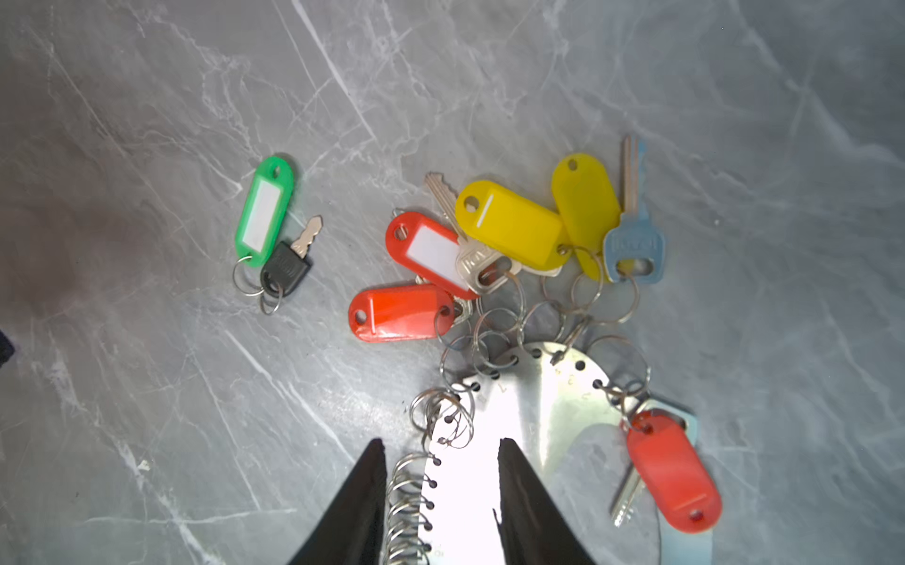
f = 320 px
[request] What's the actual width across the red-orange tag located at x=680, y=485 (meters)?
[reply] 0.022
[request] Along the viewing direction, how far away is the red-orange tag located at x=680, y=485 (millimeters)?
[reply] 123
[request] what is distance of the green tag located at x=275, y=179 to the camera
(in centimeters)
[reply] 14.4
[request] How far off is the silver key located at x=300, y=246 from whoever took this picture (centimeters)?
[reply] 14.7
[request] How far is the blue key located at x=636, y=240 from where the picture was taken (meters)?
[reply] 0.123
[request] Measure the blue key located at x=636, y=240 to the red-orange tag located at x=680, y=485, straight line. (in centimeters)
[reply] 9.1
